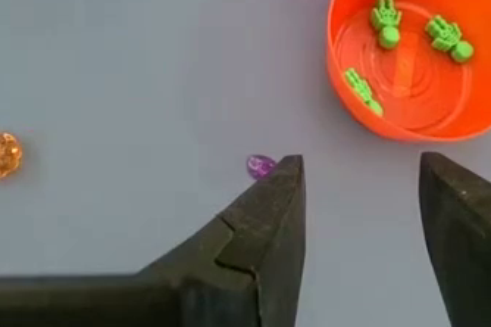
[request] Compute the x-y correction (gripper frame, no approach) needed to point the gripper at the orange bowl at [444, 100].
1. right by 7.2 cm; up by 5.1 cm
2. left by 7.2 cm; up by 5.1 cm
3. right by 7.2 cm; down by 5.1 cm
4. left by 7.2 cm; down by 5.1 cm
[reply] 3
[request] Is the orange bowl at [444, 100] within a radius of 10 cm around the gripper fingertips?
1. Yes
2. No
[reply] 2
